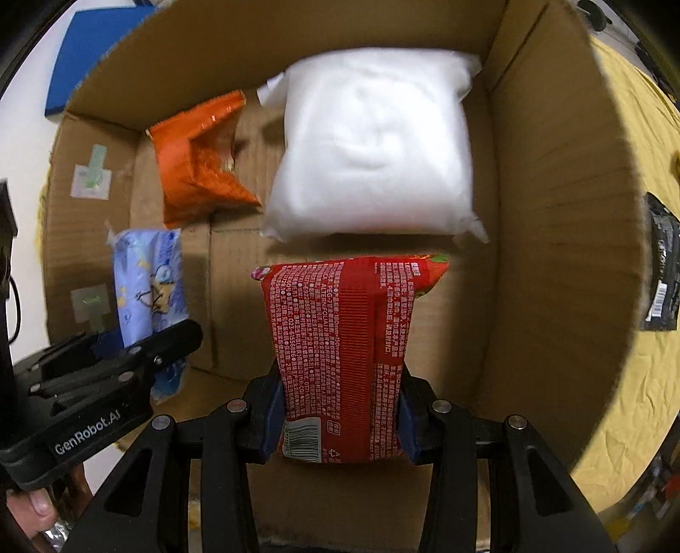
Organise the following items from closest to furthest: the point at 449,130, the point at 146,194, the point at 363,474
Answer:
the point at 449,130, the point at 363,474, the point at 146,194

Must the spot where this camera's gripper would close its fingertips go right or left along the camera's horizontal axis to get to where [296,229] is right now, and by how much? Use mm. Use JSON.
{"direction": "left", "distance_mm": 20}

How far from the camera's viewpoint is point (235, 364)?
0.615 ft

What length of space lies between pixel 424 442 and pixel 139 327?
0.143 metres

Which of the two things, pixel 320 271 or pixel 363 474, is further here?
pixel 363 474

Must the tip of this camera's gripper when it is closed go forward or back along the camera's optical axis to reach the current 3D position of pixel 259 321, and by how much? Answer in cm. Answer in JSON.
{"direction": "forward", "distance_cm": 4.7}

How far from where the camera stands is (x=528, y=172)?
0.305ft

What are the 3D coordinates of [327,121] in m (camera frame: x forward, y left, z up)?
(0.089, 0.004, 0.067)

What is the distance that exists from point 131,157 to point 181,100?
8.7cm

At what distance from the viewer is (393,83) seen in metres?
0.080

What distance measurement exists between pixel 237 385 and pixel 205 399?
30mm

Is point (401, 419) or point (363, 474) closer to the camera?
point (401, 419)

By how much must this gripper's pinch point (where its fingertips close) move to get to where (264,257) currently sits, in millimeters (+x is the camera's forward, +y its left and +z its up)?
(39, 49, 58)

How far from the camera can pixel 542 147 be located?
77mm

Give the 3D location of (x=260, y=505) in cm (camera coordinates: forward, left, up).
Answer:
(8.7, 3.6, -10.0)

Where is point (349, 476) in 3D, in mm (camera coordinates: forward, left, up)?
(108, -6, -95)

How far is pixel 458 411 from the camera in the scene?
0.069 meters

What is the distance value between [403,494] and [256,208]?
0.615ft

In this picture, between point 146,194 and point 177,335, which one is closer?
point 177,335

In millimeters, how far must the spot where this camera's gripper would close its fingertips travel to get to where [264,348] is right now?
72

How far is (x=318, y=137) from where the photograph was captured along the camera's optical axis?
0.091m

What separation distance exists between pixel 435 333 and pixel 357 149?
113 millimetres

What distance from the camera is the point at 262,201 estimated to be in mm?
162

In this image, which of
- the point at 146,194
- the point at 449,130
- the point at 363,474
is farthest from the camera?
the point at 146,194

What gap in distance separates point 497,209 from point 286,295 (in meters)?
0.130

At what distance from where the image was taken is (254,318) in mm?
177

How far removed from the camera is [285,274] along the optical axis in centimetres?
8.9
